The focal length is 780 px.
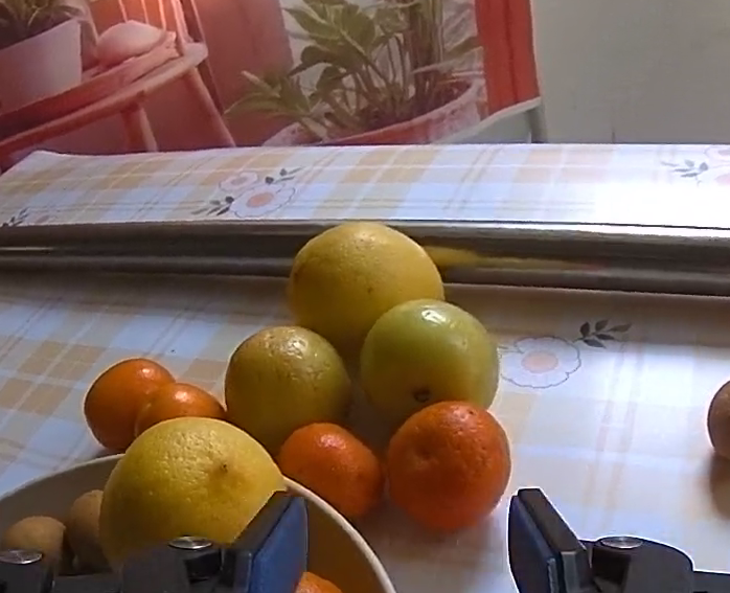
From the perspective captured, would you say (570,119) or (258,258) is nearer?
(258,258)

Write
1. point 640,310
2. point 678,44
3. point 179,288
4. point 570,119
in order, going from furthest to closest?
1. point 570,119
2. point 678,44
3. point 179,288
4. point 640,310

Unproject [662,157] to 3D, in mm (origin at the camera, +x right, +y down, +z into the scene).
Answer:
(164, -78, 406)

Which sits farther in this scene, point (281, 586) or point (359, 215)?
point (359, 215)

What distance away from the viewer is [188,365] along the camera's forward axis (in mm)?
346

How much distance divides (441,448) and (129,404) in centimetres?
12.8

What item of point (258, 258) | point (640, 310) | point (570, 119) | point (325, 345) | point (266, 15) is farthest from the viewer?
point (570, 119)

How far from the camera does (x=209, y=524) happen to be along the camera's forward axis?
19.7 centimetres

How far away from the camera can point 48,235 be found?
43.9 cm

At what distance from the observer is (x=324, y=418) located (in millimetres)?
266

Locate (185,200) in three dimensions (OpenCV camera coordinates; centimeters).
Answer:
(-11.6, -6.2, 49.3)

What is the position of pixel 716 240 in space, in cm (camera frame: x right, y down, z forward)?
(13.7, -2.3, 28.3)

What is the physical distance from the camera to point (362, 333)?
28.2 centimetres

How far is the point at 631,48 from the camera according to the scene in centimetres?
128.2

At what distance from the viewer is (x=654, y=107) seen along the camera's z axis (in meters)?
1.33

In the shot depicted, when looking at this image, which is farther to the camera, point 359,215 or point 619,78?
point 619,78

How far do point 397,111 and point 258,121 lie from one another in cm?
20.5

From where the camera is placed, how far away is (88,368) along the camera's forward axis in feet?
1.19

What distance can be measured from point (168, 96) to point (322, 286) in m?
0.79

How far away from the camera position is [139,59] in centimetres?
94.7

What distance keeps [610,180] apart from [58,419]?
29.9 cm

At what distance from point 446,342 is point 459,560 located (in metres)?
0.07

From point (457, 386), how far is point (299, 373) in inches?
2.12
